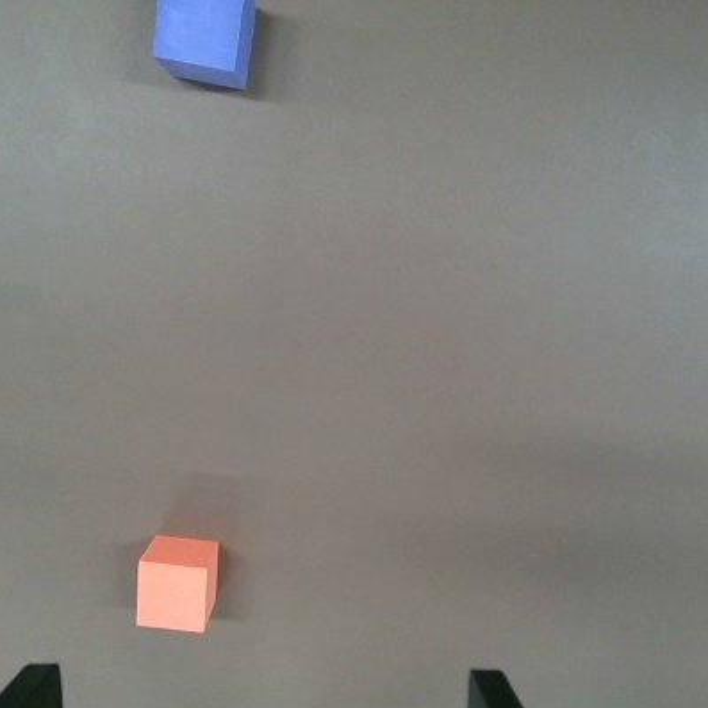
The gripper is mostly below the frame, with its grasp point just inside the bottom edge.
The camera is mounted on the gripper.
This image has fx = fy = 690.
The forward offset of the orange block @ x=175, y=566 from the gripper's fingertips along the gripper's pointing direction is 42 cm.
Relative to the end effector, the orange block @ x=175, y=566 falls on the left.
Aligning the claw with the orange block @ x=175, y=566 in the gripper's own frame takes 11 cm left and 11 cm down.
